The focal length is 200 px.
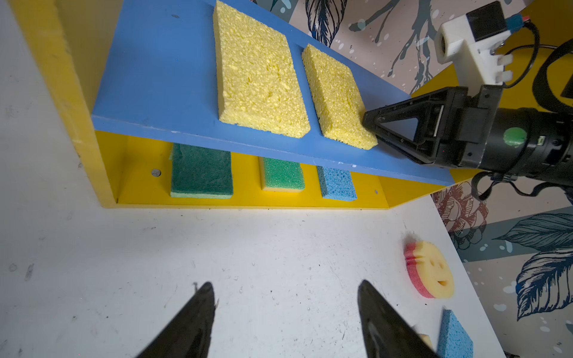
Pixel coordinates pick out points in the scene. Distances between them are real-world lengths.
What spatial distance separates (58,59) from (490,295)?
0.91 m

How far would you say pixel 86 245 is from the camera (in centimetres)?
18.9

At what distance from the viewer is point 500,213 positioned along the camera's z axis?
559 millimetres

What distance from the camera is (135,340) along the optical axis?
0.18m

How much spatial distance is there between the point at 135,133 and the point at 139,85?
0.100ft

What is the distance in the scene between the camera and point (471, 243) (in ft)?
2.00

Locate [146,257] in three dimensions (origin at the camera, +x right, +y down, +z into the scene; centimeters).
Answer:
(-14.4, 8.0, 20.8)

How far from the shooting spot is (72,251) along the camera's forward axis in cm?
18.2

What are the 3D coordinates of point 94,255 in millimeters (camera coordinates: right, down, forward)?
(-179, 71, 189)

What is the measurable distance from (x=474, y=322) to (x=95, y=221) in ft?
2.48

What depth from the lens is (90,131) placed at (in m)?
0.11

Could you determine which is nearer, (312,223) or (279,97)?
(279,97)

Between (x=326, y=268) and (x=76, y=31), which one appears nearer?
(x=76, y=31)

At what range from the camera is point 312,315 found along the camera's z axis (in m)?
0.28

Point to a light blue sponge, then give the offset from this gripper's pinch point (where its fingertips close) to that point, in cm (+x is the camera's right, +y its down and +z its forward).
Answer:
(337, 184), offset (9.8, -3.4, 28.0)

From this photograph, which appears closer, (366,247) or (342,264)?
(342,264)

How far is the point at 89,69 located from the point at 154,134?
0.04 m

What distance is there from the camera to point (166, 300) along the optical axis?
20.3 centimetres
